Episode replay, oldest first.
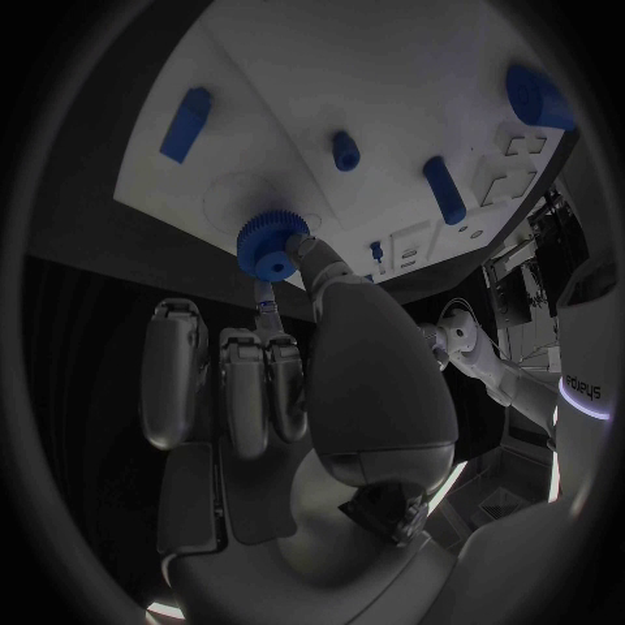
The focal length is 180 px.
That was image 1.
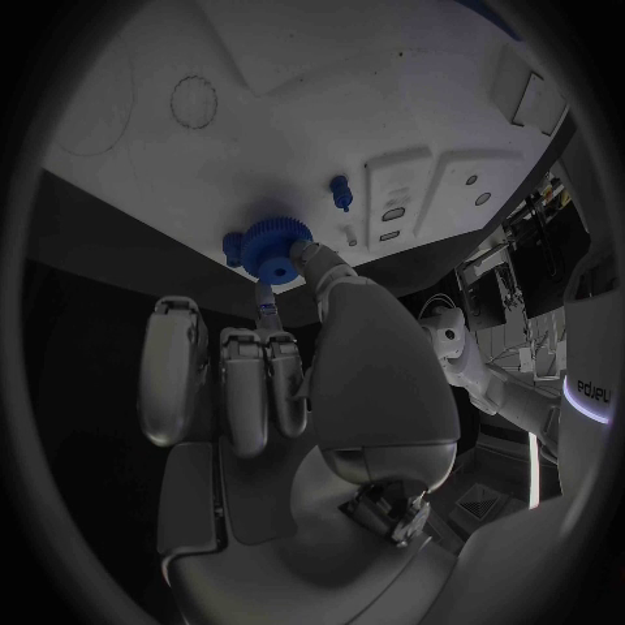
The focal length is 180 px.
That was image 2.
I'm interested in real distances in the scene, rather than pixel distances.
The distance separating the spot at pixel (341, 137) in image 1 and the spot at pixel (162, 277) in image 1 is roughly 0.237 meters.
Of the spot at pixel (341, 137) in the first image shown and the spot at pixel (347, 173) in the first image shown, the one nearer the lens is the spot at pixel (341, 137) in the first image shown.
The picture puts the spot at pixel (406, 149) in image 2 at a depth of 0.092 meters.
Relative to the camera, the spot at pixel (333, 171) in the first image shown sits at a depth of 0.094 meters.
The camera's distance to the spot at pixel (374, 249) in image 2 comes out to 0.210 meters.
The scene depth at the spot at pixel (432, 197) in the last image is 0.128 meters.
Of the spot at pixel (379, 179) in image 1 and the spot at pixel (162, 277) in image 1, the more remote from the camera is the spot at pixel (162, 277) in image 1.
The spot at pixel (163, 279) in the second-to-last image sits 0.183 meters from the camera.
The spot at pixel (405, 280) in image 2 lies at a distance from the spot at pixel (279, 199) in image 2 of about 0.415 meters.
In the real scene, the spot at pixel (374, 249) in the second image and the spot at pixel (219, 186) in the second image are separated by 0.184 meters, point to point.
